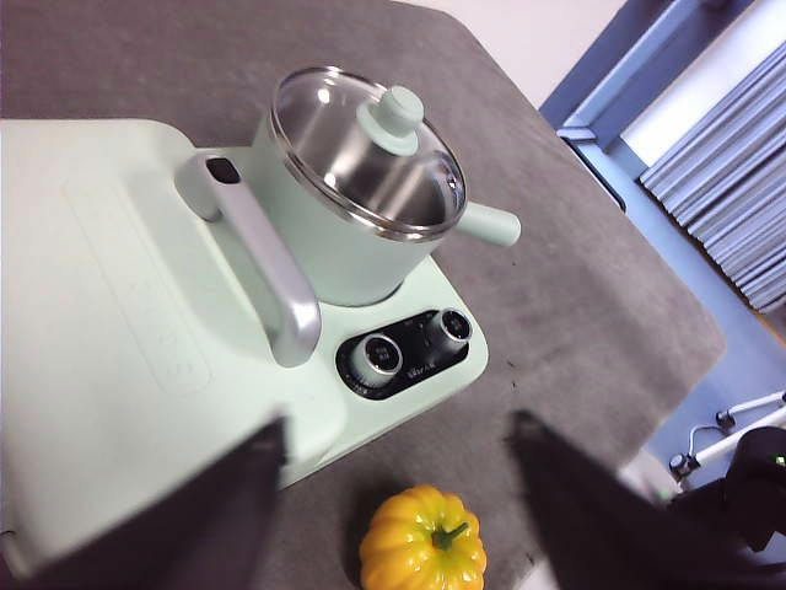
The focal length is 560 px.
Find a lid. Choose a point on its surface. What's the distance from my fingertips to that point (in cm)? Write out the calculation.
Where the fingertips would meet: at (406, 429), depth ≈ 12.3 cm
Lid: at (356, 138), depth ≈ 37.3 cm
Ahead = object depth - fingertip depth = 37.3 - 12.3 = 25.0 cm
Right of the fingertips ≈ -3.1 cm
Down from the fingertips ≈ -13.5 cm
Total distance = sqrt(ahead^2 + right^2 + down^2) = sqrt(25.0^2 + (-3.1)^2 + (-13.5)^2) = 28.6 cm
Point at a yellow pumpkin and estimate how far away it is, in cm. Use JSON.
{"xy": [421, 543], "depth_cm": 33.7}
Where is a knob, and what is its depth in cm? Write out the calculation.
Position in the image: (375, 359)
Edges: (356, 379), (394, 341)
Span in the image = sqrt((394 - 356)^2 + (379 - 341)^2) = 54 px
Actual span ≈ 3.8 cm
Distance from the camera = focal length * actual span / span in the image = 560 * 3.8 / 54 = 39.4 cm
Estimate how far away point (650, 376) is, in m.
0.695
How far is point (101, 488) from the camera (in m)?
0.238
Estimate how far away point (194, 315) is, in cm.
30.6
